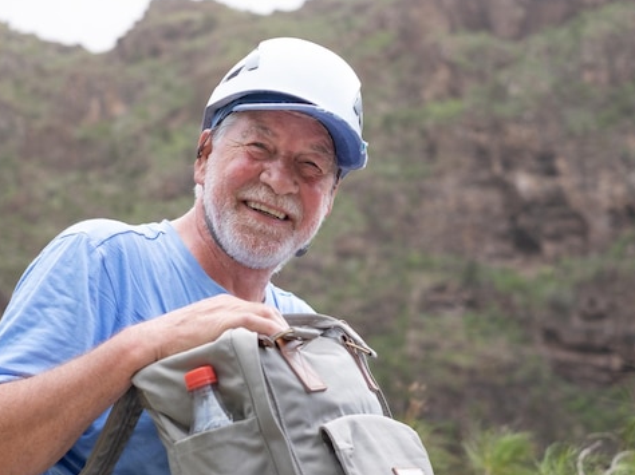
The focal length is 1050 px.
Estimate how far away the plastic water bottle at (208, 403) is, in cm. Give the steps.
Endpoints: (195, 368), (212, 429)
Actual span ≈ 7.5 cm
Span in pixels = sqrt((212 - 195)^2 + (429 - 368)^2) = 63 px
Distance from the camera = focal length * actual span / span in pixels = 1050 * 7.5 / 63 = 125.0 cm
